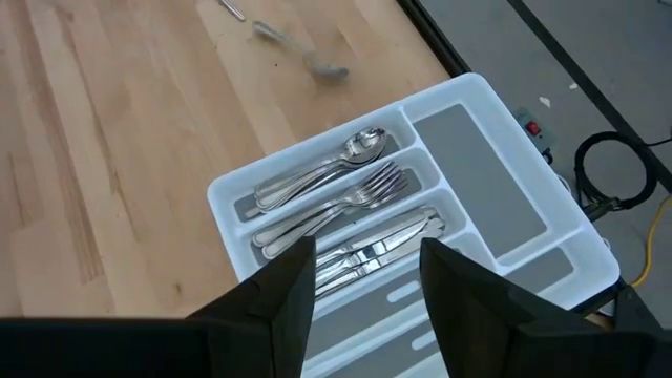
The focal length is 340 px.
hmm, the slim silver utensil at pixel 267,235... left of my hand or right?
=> left
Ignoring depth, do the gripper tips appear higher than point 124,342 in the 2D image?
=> yes
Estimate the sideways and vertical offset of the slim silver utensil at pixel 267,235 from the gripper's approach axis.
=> 9.7 centimetres to the left, then 14.3 centimetres down
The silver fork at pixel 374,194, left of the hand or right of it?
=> right
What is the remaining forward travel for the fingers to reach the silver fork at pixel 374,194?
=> approx. 29.9 centimetres
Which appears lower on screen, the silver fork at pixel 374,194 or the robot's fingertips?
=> the robot's fingertips
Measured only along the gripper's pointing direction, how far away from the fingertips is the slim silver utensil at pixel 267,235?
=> approx. 27.4 centimetres
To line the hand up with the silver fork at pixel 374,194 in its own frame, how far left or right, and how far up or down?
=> 3.5 centimetres to the right, then 9.8 centimetres down
